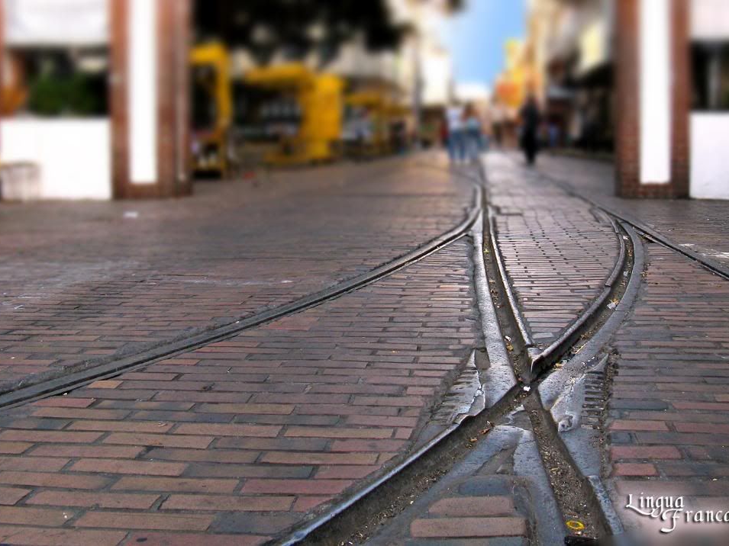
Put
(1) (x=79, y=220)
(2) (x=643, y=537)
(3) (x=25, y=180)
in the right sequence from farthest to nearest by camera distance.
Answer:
1. (3) (x=25, y=180)
2. (1) (x=79, y=220)
3. (2) (x=643, y=537)

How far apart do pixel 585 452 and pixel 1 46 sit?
14.6 m

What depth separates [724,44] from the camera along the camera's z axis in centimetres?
1327

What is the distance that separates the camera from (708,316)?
5.76 metres

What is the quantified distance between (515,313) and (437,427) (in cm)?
201

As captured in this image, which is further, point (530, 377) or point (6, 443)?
point (530, 377)

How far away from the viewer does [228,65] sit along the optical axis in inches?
920

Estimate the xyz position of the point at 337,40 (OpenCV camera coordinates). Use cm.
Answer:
(-99, -834, 3415)

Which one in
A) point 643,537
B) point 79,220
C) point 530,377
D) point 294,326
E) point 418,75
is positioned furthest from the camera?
point 418,75

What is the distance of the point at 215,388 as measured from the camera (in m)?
4.49

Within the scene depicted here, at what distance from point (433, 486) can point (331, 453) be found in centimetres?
47

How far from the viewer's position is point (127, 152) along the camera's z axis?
50.5 ft

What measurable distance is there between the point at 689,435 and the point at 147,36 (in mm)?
13219

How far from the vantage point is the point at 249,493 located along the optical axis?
10.7 feet

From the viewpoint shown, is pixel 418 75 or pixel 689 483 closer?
pixel 689 483

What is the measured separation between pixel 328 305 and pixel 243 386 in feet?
6.09

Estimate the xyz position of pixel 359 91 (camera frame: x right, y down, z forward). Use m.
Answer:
(-0.27, -9.02, 47.34)

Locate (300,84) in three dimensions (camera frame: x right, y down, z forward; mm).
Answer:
(-1924, -5668, 28545)

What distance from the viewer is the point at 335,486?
3.30 m

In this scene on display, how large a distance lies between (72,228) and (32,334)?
5.72 meters

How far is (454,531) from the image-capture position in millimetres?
2962

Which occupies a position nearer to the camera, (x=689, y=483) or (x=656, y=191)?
(x=689, y=483)

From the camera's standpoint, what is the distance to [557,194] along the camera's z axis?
14.2 m
